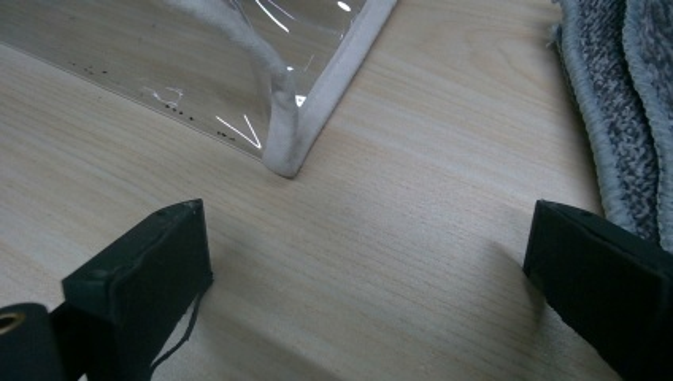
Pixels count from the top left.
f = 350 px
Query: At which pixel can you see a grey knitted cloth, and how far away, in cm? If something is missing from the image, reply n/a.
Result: (619, 102), 10.8 centimeters
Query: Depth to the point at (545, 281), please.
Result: around 8.0 centimeters
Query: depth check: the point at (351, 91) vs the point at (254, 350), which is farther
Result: the point at (351, 91)
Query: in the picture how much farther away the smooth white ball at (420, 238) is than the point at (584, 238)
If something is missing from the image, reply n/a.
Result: n/a
